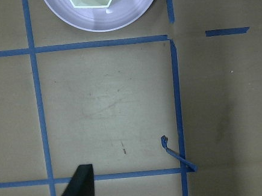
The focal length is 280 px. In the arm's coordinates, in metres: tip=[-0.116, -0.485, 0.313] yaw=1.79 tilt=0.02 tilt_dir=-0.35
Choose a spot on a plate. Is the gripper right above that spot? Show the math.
Plate: pixel (142, 0)
Going straight down, the gripper lands at: (167, 77)
Gap right in the picture ~ -0.040 m
Gap up in the picture ~ 0.130 m
Picture right, in the arm's axes = (cos(yaw), sin(yaw)) = (cos(1.79), sin(1.79)) = (-0.217, 0.976)
Picture up, in the arm's axes = (-sin(yaw), cos(yaw)) = (-0.976, -0.217)
Move = gap right * picture right + gap up * picture up = -0.040 * (-0.217, 0.976) + 0.130 * (-0.976, -0.217) = (-0.118, -0.067) m
Target = tip + move = (-0.116, -0.485) + (-0.118, -0.067) = (-0.234, -0.552) m
Length of the move = sqrt((-0.118)**2 + (-0.067)**2) = 0.136 m
Lined up (within 0.02 m)? 0.136 >= 0.02, so no
